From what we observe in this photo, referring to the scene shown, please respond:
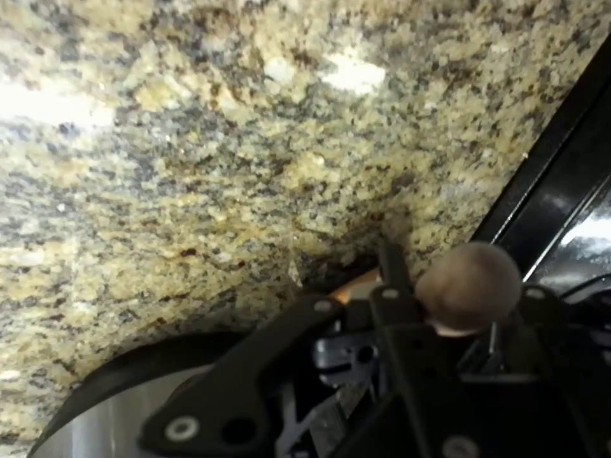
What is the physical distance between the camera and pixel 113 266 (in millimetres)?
292

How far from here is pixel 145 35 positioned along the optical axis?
216 millimetres

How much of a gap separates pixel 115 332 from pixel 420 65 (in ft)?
0.86

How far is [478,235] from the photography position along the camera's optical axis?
0.38 metres

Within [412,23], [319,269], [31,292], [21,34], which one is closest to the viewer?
[21,34]

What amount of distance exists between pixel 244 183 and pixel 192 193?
30mm

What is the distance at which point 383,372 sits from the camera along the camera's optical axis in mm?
108

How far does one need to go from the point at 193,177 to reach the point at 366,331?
0.18 m

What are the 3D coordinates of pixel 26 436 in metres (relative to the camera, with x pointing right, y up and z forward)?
(-0.206, -0.154, 0.367)

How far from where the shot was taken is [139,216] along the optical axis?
0.902 ft

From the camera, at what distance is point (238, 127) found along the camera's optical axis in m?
0.26

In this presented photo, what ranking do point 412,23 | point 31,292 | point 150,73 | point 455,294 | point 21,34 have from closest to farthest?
1. point 455,294
2. point 21,34
3. point 150,73
4. point 412,23
5. point 31,292

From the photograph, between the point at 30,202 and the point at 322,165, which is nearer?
the point at 30,202

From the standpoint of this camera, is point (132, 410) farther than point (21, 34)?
Yes

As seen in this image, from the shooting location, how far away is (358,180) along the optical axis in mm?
308

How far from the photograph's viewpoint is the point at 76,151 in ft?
0.79

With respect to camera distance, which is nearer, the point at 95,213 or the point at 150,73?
the point at 150,73

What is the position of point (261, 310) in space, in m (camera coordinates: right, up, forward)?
(-0.033, -0.063, 0.362)

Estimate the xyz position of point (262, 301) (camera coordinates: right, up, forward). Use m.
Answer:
(-0.032, -0.055, 0.356)

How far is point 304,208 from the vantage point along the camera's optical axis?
0.31m

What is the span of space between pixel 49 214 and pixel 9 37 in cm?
9.1

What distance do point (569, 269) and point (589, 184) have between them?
8.9cm

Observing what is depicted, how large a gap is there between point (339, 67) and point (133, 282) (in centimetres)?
18.3
